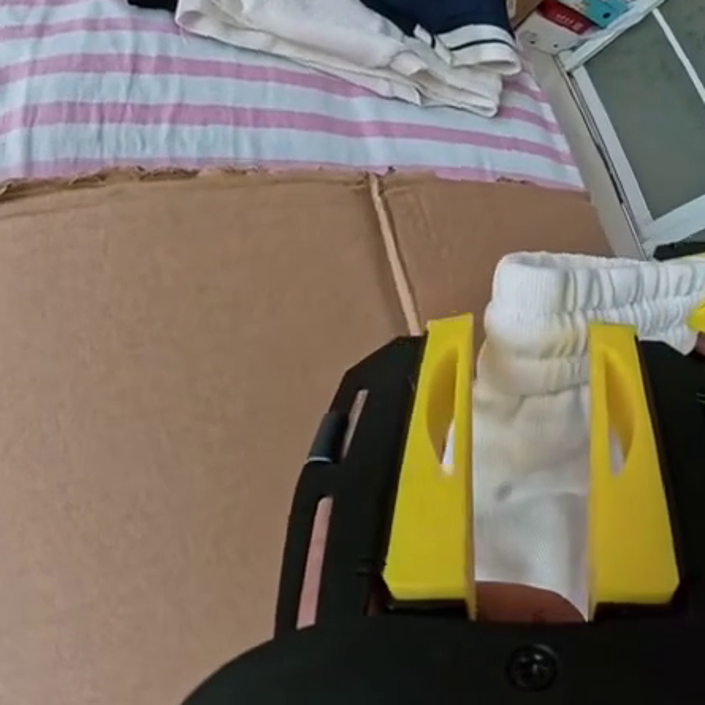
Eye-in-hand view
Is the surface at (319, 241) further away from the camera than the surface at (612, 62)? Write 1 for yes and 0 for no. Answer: 0
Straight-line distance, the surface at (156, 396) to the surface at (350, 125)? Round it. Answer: 0.3 metres or so.
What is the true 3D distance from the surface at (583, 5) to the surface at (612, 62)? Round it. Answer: I get 0.4 metres.
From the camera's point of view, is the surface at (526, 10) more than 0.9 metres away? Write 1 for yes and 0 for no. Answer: 1
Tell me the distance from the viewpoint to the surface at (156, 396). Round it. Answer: Approximately 0.3 metres.
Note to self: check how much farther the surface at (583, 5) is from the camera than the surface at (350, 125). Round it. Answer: The gap is 1.1 metres.
